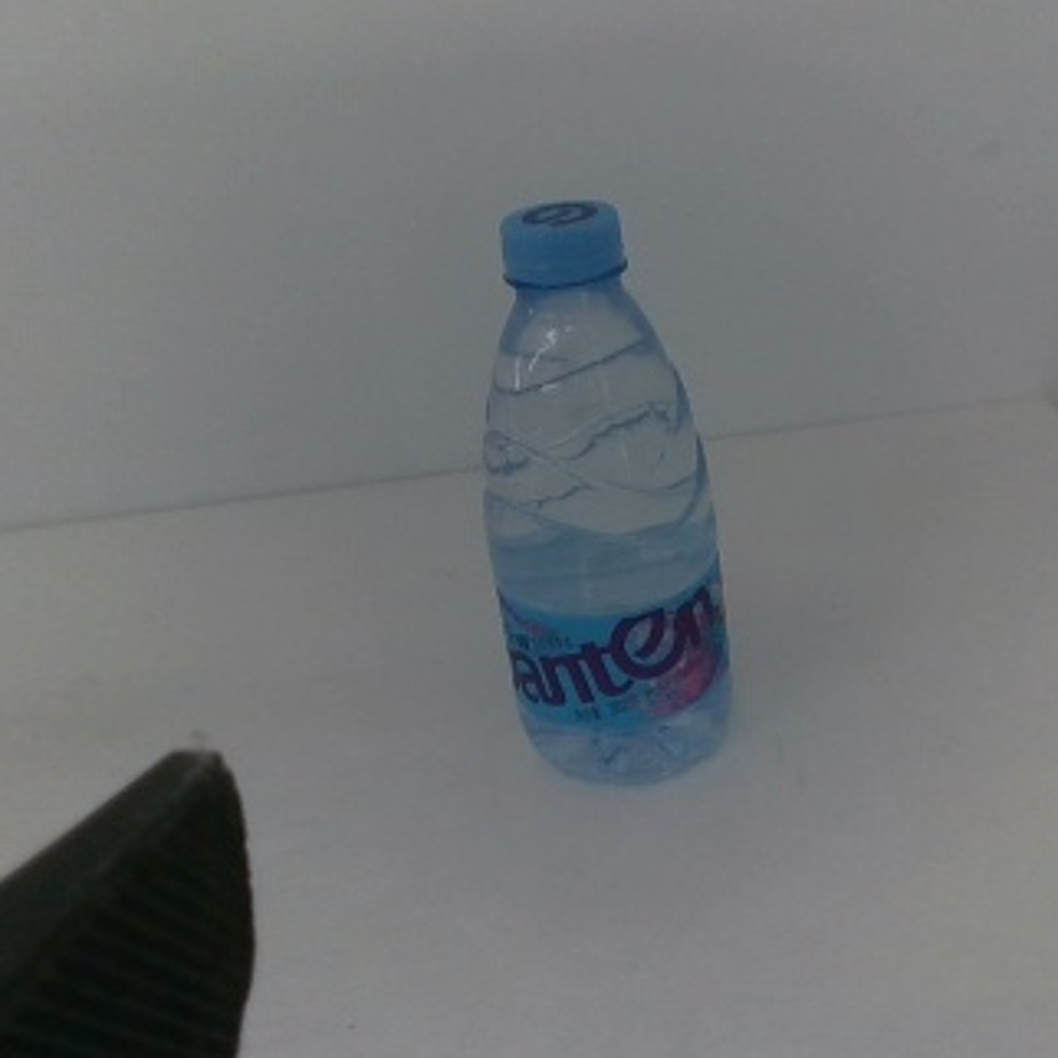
The blue cap at <560, 234> less wide than 4 cm? True or false?
True.

What's your best estimate of how long the bottle at <596, 501> is (centimetres)?
16.7 cm.

I need the width of the bottle at <596, 501>. Use centimetres.
6.2 cm.

Work out how far the blue cap at <560, 234> is from the camera's viewpoint. Use centimetres.
37.5 cm.

